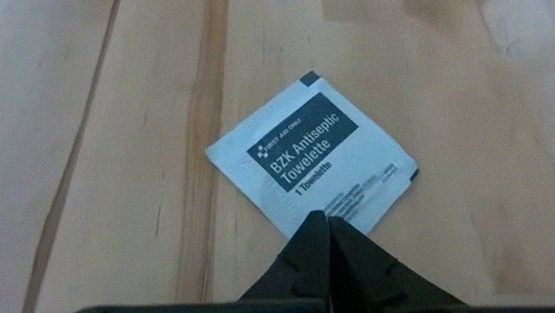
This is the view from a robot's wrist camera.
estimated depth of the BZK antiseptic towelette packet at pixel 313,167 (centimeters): 12
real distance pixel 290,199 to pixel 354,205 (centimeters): 2
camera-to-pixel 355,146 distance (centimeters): 12
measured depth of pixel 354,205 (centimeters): 11
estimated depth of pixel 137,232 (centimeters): 10
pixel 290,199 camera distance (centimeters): 11
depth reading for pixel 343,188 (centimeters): 11
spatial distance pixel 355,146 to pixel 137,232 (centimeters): 7
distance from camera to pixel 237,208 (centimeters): 11
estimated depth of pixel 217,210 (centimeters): 11
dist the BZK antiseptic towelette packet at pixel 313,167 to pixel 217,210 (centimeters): 3
